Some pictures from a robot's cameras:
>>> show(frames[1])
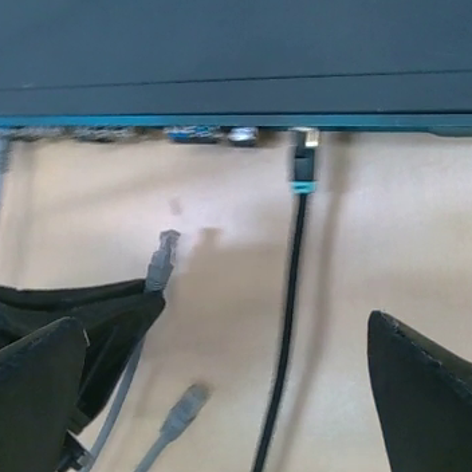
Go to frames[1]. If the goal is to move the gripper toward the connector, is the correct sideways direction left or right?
left
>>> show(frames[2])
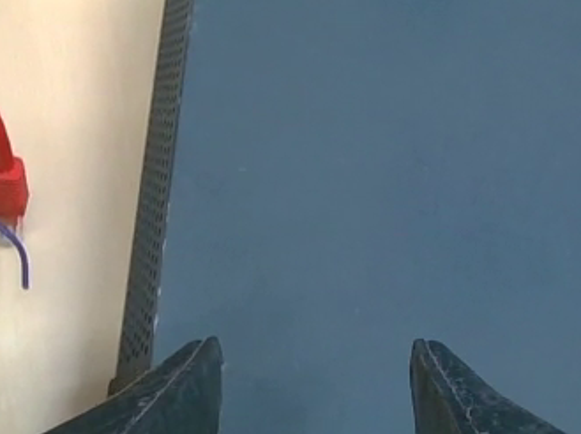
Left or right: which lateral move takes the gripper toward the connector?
left
